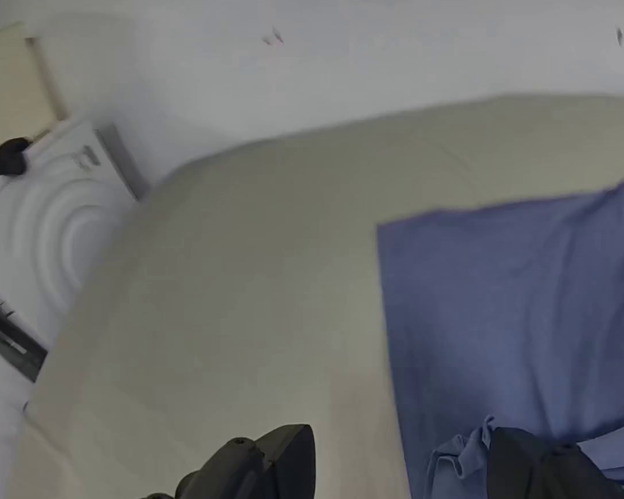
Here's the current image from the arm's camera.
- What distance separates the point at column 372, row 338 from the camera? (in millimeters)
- 277 millimeters
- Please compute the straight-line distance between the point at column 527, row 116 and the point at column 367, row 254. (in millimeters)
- 508 millimeters
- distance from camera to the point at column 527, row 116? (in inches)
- 21.4 inches
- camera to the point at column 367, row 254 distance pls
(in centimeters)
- 36.3 centimeters
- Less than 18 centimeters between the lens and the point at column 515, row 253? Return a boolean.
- False
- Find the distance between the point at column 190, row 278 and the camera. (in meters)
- 0.467 meters
